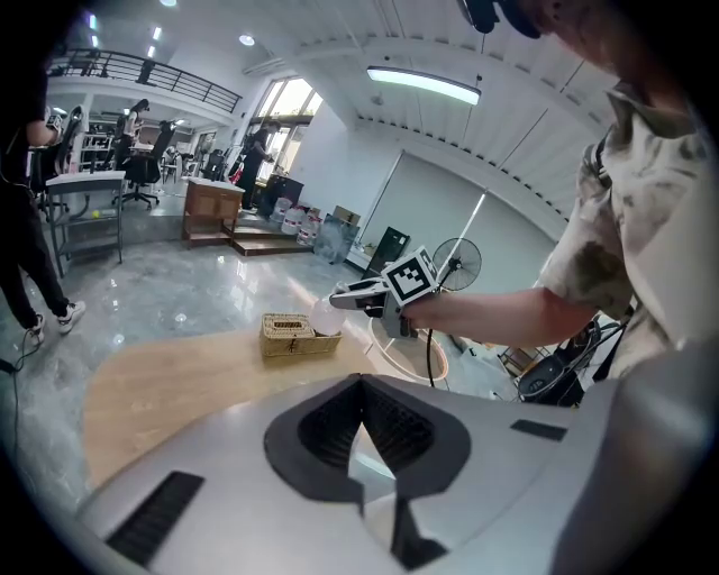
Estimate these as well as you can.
- Does the point at (x=296, y=178) appear deeper in the image than the point at (x=415, y=200)? (yes/no)
- Yes
- distance camera the point at (x=352, y=180)
Use feet.
- About 10.5 ft
- How much distance separates the camera from the point at (x=439, y=348)? Use feet.
- About 3.9 ft
